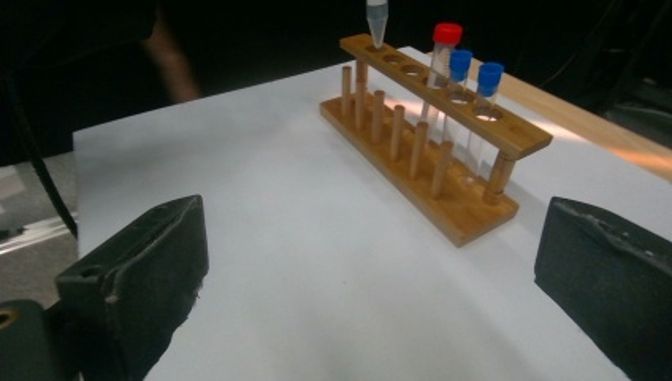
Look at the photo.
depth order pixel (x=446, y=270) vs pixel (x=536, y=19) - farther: pixel (x=536, y=19)
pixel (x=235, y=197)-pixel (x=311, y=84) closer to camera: pixel (x=235, y=197)
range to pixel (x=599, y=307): 71 mm
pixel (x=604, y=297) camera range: 70 mm
